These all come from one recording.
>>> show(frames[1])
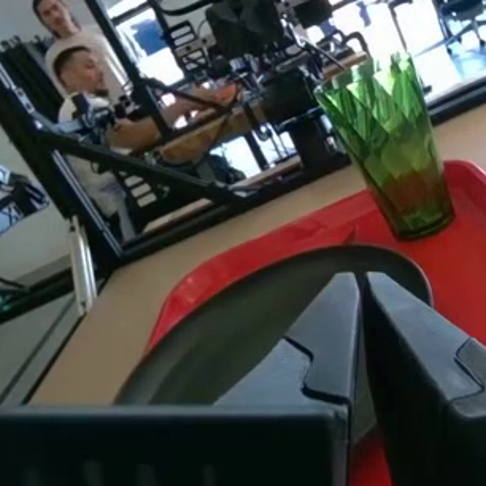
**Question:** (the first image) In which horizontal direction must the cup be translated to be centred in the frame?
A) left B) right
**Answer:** A

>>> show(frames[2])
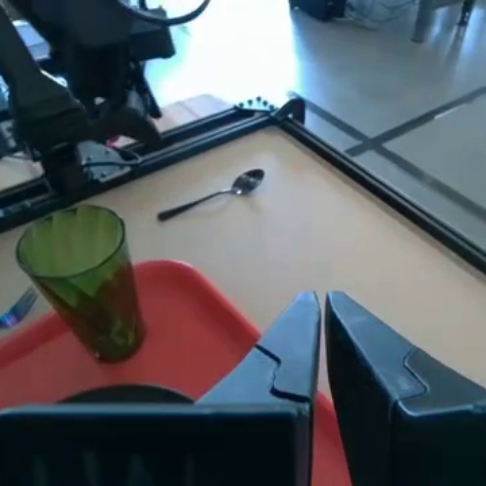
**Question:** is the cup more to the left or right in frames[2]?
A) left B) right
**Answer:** A

